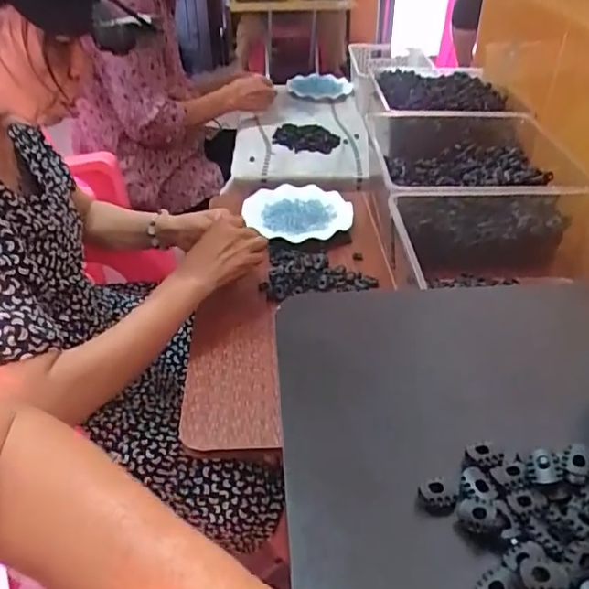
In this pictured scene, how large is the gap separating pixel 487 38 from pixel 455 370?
4.604 ft

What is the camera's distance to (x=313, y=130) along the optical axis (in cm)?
141.7

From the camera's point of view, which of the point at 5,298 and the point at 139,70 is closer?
the point at 5,298

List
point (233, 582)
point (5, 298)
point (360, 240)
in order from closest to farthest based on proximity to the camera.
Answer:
point (233, 582) → point (5, 298) → point (360, 240)

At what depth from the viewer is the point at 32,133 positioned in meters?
0.847

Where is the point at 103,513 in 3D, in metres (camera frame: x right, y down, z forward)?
(-0.088, 0.102, 0.264)

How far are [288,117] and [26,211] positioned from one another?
1055 mm

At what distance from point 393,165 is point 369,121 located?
166 millimetres

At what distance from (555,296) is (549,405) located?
14.7 centimetres

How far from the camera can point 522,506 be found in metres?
0.302

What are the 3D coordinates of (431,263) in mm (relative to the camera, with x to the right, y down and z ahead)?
(227, -51, 943)

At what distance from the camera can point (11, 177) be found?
734 millimetres

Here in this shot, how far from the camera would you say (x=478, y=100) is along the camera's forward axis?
1251mm

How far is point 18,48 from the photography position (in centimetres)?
62.9

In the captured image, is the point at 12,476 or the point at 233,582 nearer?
the point at 233,582

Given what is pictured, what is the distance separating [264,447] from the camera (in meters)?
0.606

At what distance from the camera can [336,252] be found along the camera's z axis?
926 millimetres

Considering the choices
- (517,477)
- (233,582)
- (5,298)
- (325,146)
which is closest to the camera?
(233,582)

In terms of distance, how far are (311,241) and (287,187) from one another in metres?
0.181

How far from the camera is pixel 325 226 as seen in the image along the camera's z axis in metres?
0.973

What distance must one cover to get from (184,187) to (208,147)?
0.375ft

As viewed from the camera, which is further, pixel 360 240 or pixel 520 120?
pixel 520 120

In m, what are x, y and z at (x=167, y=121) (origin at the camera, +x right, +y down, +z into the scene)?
(-0.300, -0.410, 1.345)
